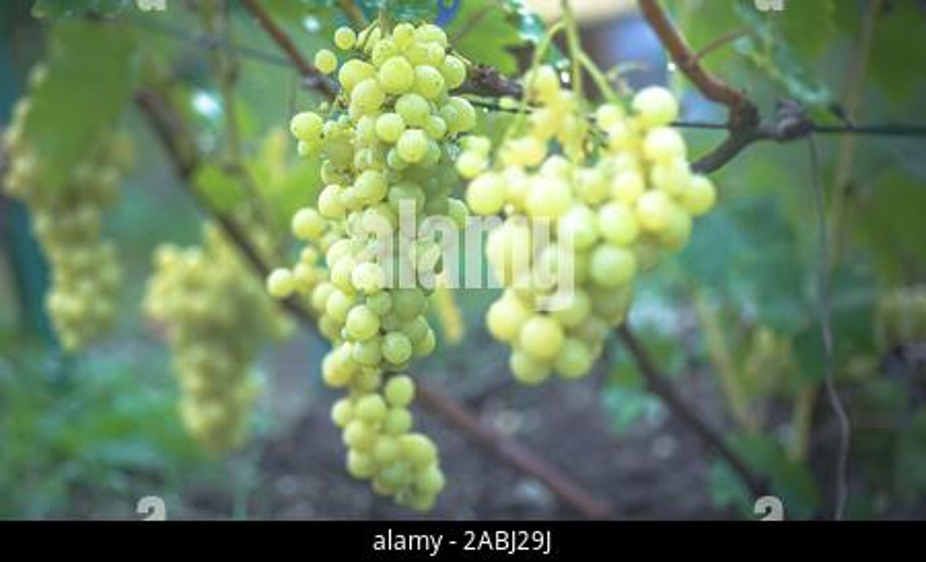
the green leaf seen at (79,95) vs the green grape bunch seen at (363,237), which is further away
The green leaf.
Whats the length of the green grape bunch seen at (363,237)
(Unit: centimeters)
21.5 cm.
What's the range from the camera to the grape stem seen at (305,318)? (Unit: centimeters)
118.5 cm.
